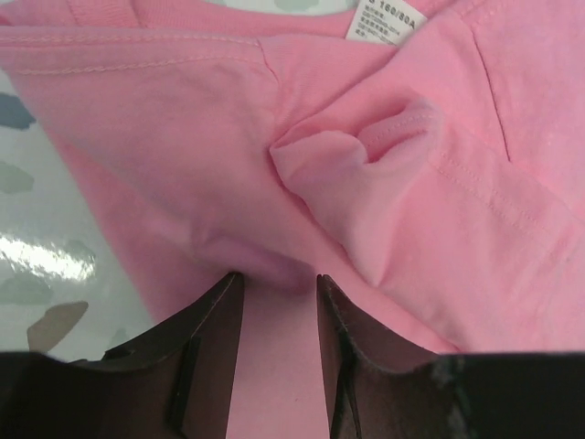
Need depth of the pink cloth seen at <184, 137> from the camera.
roughly 13.6 centimeters
camera to point <313, 299> distance pls
roughly 16.8 centimeters
Which one is less deep in the scene, point <102, 404> or point <37, 247>?
point <102, 404>
